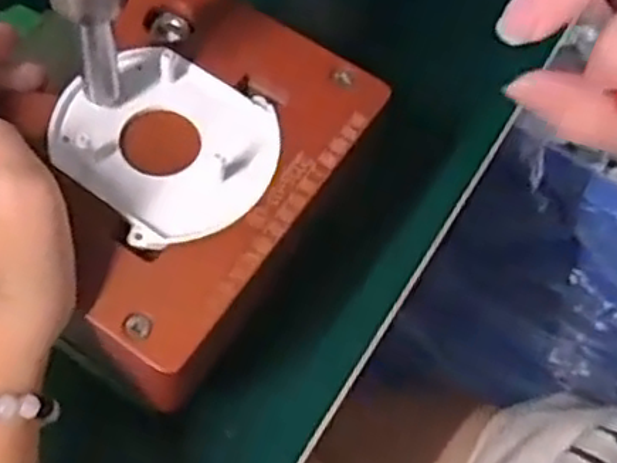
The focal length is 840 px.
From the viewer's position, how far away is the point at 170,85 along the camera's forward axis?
10.58 inches

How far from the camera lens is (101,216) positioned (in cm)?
24.3

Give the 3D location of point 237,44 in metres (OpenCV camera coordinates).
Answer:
(-0.024, -0.062, 0.278)

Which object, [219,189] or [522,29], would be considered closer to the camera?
[522,29]

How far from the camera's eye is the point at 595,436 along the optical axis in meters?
0.428

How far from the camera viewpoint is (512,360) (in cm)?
66.8

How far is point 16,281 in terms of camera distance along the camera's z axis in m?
0.206

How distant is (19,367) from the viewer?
0.210 metres

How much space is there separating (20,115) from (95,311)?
0.069 meters

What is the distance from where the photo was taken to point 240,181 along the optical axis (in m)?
0.256

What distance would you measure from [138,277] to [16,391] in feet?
0.155

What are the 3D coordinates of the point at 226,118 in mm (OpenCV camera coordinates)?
(-27, -36, 266)

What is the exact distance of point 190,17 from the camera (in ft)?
0.927

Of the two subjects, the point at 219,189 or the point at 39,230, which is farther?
the point at 219,189

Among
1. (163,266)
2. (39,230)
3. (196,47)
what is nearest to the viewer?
(39,230)

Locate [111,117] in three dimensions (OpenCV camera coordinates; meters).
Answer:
(-0.063, -0.036, 0.261)

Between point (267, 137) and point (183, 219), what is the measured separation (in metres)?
0.039

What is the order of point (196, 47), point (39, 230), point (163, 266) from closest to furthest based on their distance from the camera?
1. point (39, 230)
2. point (163, 266)
3. point (196, 47)

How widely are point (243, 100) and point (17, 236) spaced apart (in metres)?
0.092

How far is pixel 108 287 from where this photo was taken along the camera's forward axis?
0.234 m

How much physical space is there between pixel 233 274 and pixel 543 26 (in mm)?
103

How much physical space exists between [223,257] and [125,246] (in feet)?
0.094

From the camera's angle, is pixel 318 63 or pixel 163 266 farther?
pixel 318 63
